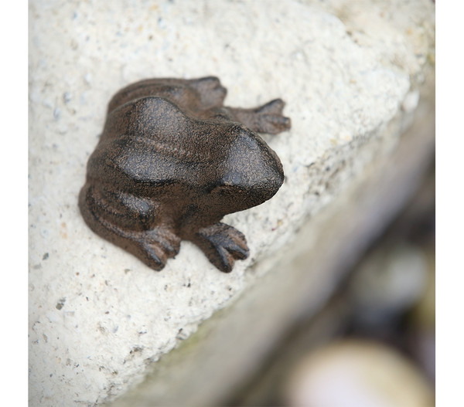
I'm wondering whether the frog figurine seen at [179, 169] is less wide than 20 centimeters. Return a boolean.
True

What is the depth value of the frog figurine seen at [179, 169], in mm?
268 millimeters.

